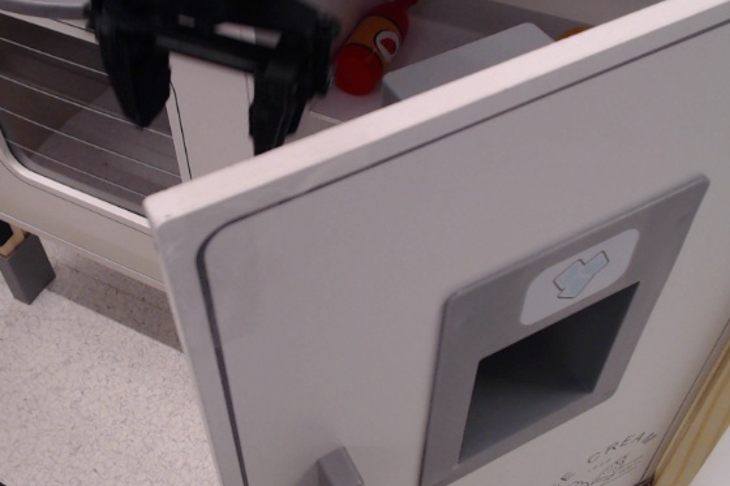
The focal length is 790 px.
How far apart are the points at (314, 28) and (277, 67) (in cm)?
2.0
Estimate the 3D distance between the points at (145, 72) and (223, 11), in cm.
5.9
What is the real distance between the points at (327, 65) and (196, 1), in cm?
5.3
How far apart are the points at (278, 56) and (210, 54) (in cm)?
2.9
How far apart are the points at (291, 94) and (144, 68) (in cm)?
6.9
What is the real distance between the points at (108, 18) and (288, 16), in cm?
7.1
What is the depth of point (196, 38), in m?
0.299
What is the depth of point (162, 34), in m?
0.302
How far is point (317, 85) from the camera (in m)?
0.290
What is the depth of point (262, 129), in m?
0.304
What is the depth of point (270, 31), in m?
0.277
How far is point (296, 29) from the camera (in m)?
0.276
